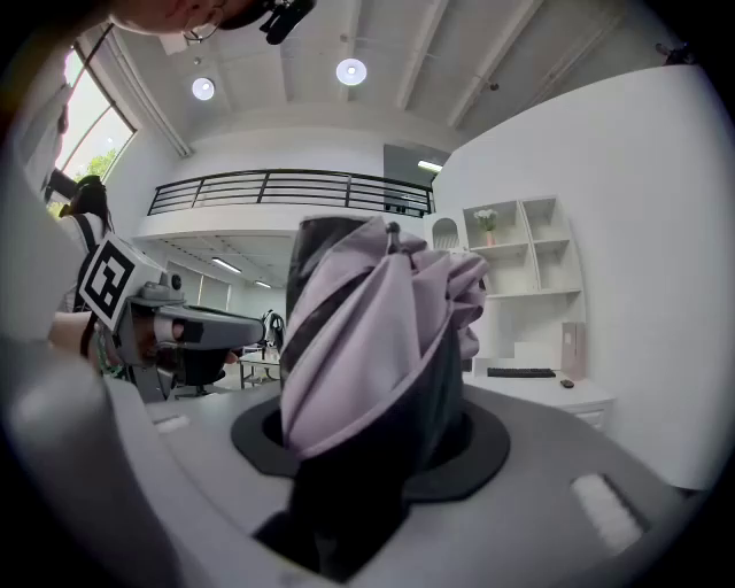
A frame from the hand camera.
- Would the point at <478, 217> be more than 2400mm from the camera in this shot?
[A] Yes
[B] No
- [B]
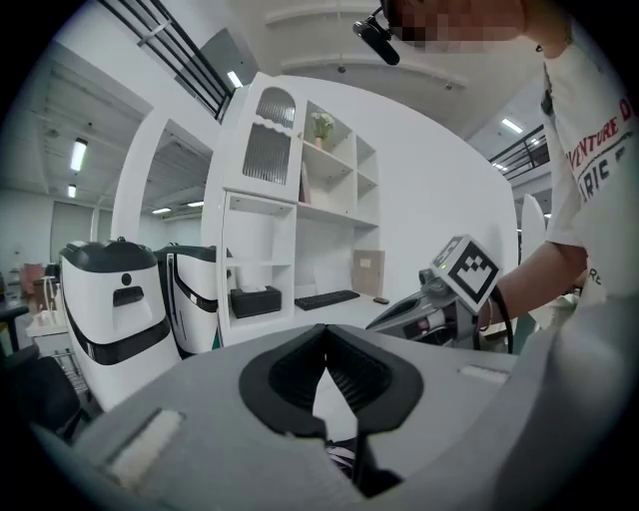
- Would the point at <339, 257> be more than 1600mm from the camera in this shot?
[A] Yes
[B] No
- [B]
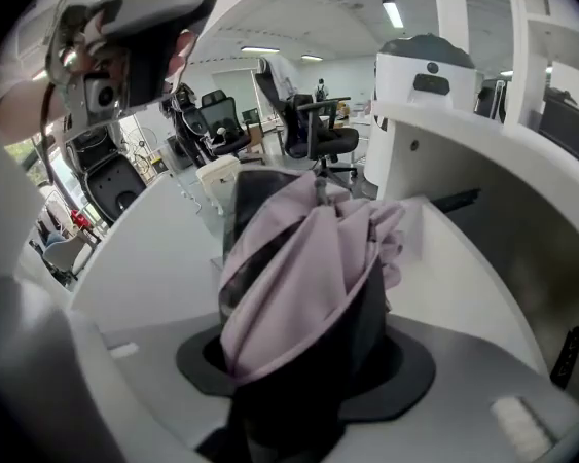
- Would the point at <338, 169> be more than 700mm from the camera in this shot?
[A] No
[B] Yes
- [B]
